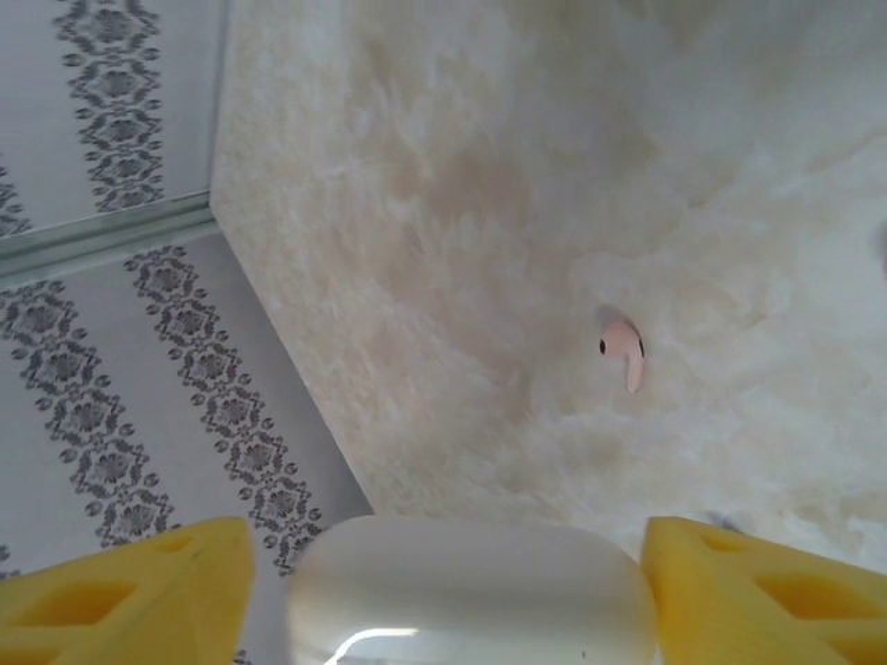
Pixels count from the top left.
Is a rightward sweep from the image centre the one that risks meeting the pink earbud @ <625, 349>? Return JSON.
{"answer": "yes"}
After a quarter turn to the left, which edge would the pink earbud @ <625, 349> be closer to, the top or bottom? Return JSON.
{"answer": "top"}
